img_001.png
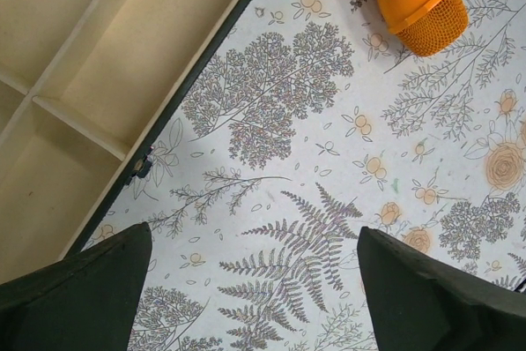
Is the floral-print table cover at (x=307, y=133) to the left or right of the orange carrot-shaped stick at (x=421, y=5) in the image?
left
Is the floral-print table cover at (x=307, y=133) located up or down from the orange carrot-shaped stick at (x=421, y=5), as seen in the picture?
down
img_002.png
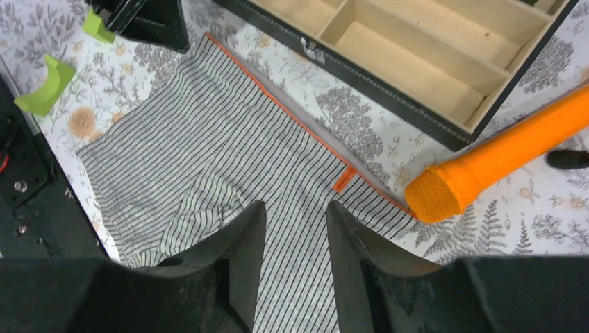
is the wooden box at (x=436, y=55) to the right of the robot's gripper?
yes
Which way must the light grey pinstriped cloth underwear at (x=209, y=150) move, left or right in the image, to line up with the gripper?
right
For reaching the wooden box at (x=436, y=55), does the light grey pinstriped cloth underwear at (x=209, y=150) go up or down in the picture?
up
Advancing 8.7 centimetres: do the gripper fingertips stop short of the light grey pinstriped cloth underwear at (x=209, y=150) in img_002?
yes
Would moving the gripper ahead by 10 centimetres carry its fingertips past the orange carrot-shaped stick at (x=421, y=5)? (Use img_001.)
no
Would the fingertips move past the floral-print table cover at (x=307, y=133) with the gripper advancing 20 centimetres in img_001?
yes
